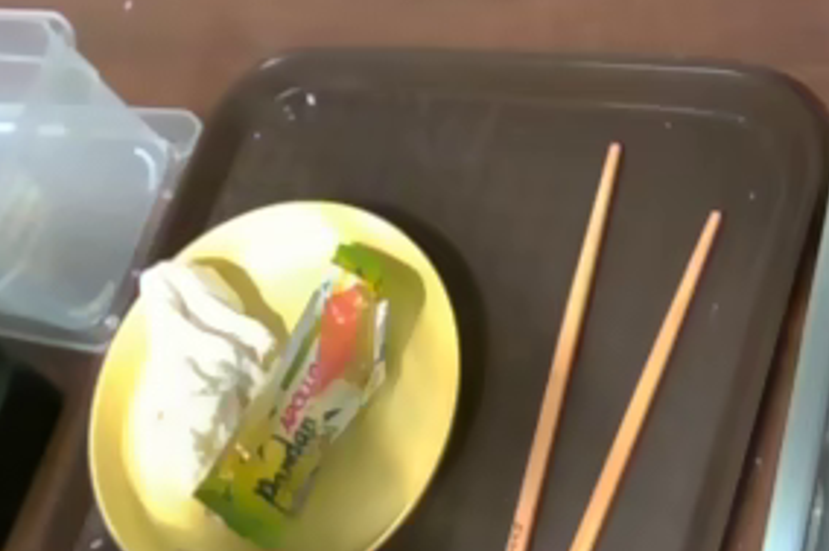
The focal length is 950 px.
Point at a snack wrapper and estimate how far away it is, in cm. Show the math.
Position in the image: (328, 374)
Edge pixels: (234, 528), (385, 271)
Size in the image = √((385 − 234)² + (528 − 271)²) = 298 px
Actual size ≈ 12.7 cm
Depth = focal length × actual size / size in the image = 950 × 12.7 / 298 = 40.5 cm
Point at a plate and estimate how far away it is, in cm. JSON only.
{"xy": [270, 249], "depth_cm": 44.7}
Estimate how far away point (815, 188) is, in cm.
34.9
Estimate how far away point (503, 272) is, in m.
0.400
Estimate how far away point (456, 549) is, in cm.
37.1
